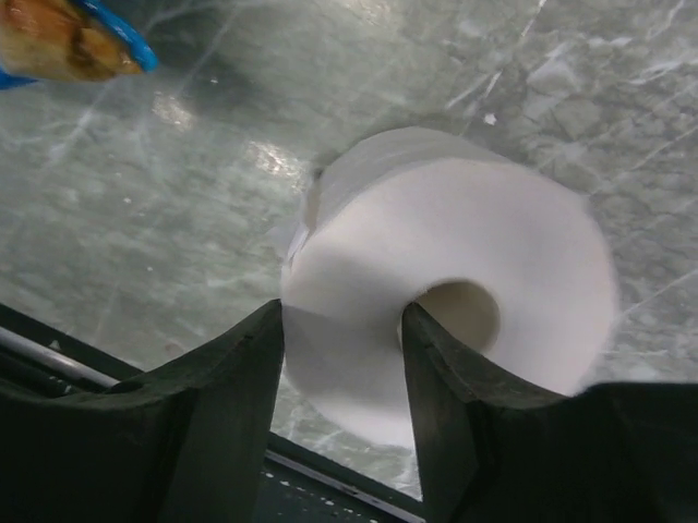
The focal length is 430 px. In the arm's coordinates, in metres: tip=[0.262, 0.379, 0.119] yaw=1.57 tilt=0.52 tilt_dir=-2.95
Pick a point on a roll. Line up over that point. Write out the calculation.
Roll: pixel (420, 217)
Where the gripper would land: (342, 312)
Offset right in the image ≈ 0.025 m
Offset up in the image ≈ 0.035 m
Image right, in the arm's axes = (cos(yaw), sin(yaw)) = (cos(1.57), sin(1.57)) = (0.001, 1.000)
Image up, in the arm's axes = (-sin(yaw), cos(yaw)) = (-1.000, 0.001)
Move = offset right × image right + offset up × image up = 0.025 × (0.001, 1.000) + 0.035 × (-1.000, 0.001) = (-0.035, 0.025) m
Target = tip + move = (0.262, 0.379) + (-0.035, 0.025) = (0.227, 0.404) m
Distance to move = √((-0.035)² + 0.025²) = 0.043 m
Already lined up (within 0.02 m)? 0.043 ≥ 0.02, so no
